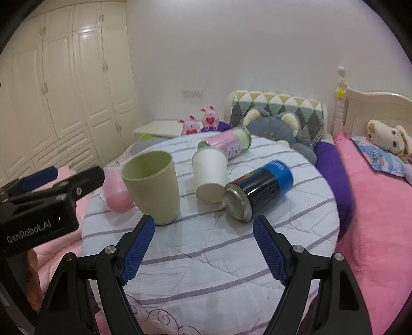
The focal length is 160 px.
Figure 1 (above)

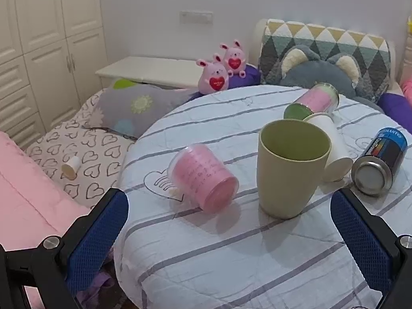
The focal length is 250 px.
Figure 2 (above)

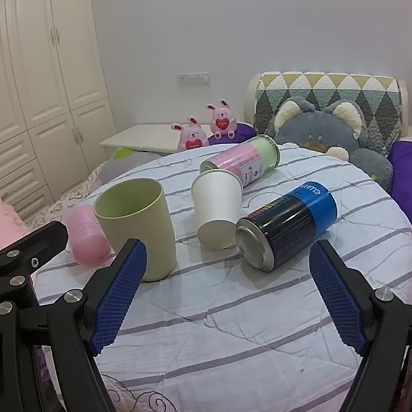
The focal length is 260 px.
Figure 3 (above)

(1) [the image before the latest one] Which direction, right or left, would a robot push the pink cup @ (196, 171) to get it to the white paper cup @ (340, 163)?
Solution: right
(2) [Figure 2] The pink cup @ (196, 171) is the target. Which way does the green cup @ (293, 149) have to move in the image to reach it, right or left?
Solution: left
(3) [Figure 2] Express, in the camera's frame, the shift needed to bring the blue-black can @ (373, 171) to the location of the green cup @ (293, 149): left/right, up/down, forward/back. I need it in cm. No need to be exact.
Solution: left by 11 centimeters, then up by 3 centimeters, then forward by 1 centimeter
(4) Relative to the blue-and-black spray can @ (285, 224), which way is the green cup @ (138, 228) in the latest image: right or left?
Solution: left
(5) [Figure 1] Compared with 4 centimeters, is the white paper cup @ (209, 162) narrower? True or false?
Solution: false
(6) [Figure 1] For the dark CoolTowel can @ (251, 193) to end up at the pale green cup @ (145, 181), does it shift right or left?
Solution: left
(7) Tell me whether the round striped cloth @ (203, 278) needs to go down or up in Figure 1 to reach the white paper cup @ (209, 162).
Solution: up
